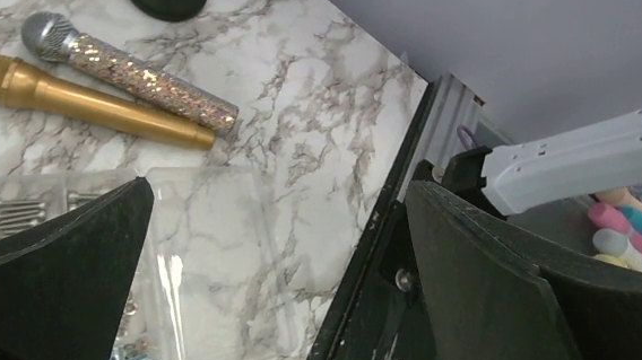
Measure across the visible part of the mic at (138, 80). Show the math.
Actual size ≈ 23.3 cm
Endpoints: (24, 23), (232, 127)
Size in the image = √((232 − 24)² + (127 − 23)²) = 233 px
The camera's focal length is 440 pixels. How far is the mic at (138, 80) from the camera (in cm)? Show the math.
Distance from the camera = focal length × actual size / size in the image = 440 × 23.3 / 233 = 44.0 cm
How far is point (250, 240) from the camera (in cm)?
49.0
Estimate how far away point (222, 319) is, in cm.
44.0
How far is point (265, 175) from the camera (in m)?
0.53
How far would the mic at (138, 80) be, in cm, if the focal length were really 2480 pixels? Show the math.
Distance from the camera = focal length × actual size / size in the image = 2480 × 23.3 / 233 = 248.0 cm
